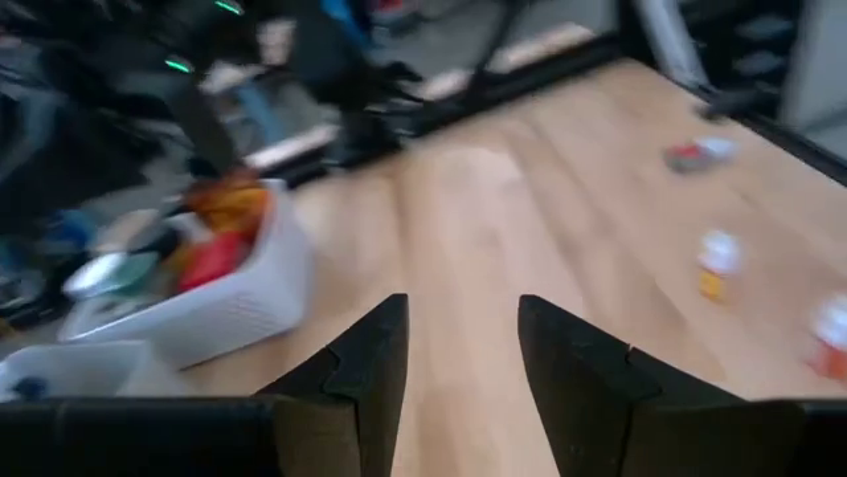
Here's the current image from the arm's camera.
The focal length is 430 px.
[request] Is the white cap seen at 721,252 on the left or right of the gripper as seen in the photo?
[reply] Right
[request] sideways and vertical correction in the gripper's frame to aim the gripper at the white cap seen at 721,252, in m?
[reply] Right: 0.168 m, down: 0.038 m
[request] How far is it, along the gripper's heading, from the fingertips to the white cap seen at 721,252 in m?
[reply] 0.145 m
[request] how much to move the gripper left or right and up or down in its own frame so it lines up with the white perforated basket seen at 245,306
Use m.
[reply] Left: 0.165 m, down: 0.120 m
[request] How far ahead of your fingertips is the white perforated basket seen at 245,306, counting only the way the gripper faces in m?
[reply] 0.225 m
